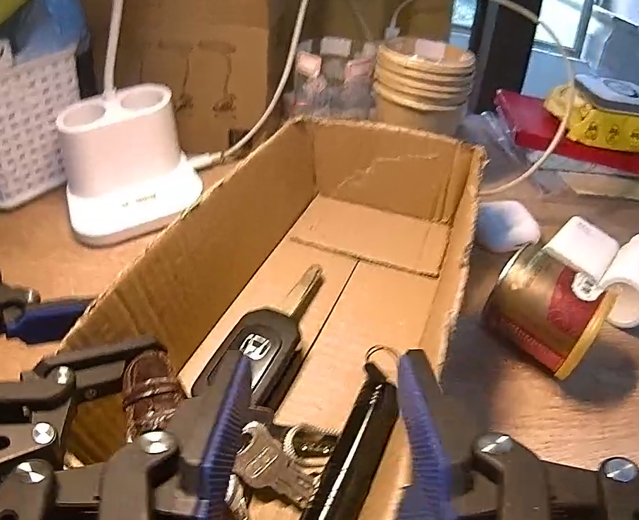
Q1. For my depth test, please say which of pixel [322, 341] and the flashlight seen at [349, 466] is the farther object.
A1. pixel [322, 341]

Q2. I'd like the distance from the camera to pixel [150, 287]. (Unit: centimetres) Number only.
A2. 18.7

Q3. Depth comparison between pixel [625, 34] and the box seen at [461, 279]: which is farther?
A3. pixel [625, 34]

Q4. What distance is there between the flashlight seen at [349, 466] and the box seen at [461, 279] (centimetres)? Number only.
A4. 8.9

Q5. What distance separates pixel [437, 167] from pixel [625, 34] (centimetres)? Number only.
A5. 215.9

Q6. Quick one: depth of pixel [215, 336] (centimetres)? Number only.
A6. 23.1

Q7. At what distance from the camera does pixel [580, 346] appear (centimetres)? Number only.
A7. 18.7

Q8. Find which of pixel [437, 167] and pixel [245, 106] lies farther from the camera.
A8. pixel [245, 106]

